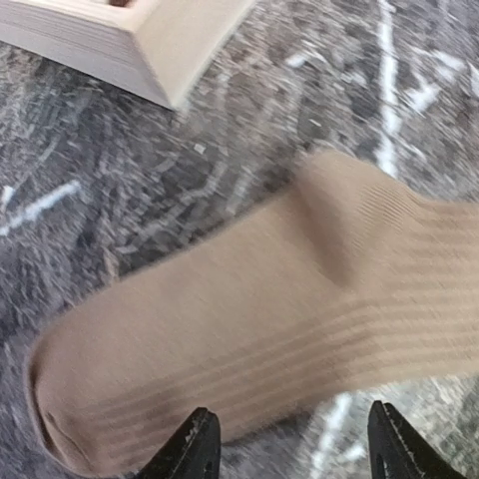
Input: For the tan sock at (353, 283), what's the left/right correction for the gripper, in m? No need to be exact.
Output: 0.02 right
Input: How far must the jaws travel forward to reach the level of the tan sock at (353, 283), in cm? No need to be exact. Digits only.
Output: 4
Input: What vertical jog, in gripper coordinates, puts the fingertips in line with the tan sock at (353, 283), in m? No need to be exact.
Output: 0.02 up
